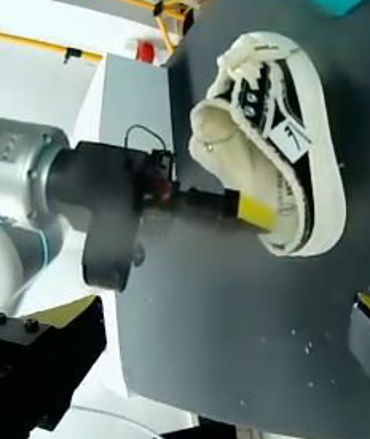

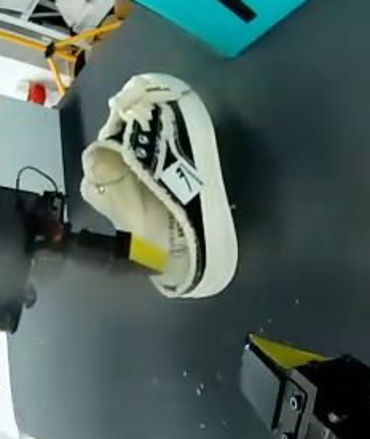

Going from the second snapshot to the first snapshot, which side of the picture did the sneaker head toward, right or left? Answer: Right.
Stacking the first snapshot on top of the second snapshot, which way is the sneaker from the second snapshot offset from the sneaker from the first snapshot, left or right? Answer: Left.
